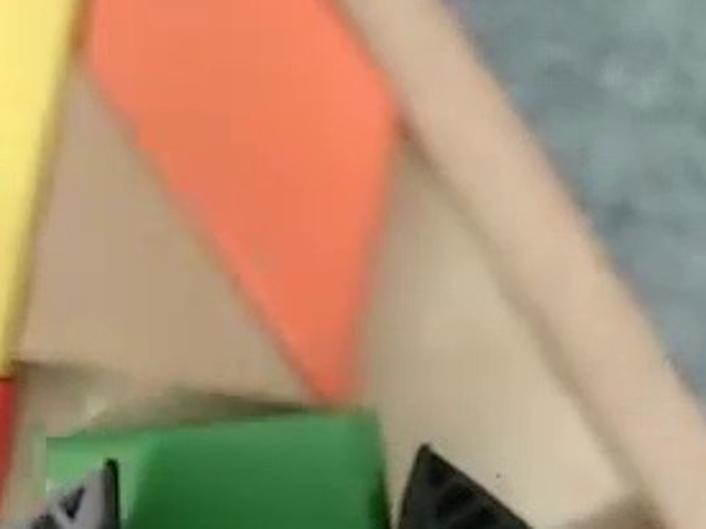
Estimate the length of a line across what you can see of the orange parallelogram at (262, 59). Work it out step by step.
Actual size: about 2.7 cm
Endpoints: (139, 146), (336, 9)
Size in pixels = sqrt((336 - 139)^2 + (146 - 9)^2) = 240 px
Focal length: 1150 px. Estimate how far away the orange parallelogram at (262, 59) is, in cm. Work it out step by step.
Distance = focal length * actual size / size in pixels = 1150 * 2.7 / 240 = 12.9 cm
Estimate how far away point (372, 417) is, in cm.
12.3
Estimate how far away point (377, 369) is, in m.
0.135
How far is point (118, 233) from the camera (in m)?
0.131
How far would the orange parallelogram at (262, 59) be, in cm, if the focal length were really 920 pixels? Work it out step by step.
Distance = focal length * actual size / size in pixels = 920 * 2.7 / 240 = 10.3 cm
